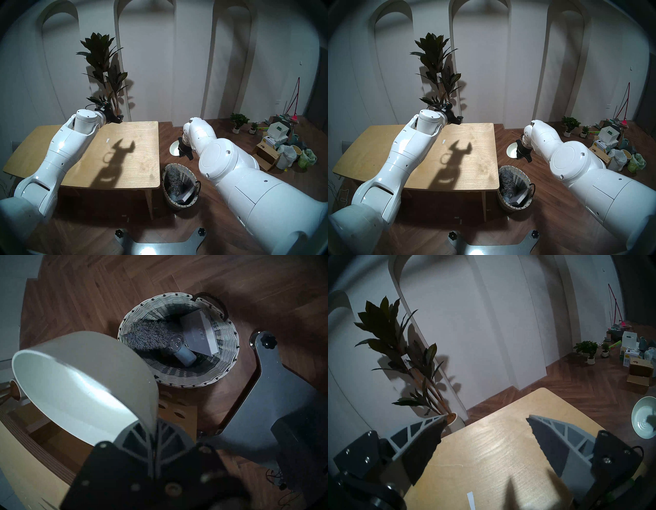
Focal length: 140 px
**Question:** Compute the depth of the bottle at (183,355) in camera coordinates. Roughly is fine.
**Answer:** ~71 cm

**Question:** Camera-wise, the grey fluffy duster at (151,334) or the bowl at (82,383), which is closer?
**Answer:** the bowl

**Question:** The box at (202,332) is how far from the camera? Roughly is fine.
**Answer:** ~49 cm

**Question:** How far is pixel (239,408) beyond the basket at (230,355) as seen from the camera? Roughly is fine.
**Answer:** ~25 cm

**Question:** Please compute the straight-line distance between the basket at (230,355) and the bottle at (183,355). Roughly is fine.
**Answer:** ~27 cm

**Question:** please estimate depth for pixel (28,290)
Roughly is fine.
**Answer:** ~92 cm

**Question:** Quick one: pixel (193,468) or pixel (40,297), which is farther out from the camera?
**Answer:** pixel (40,297)

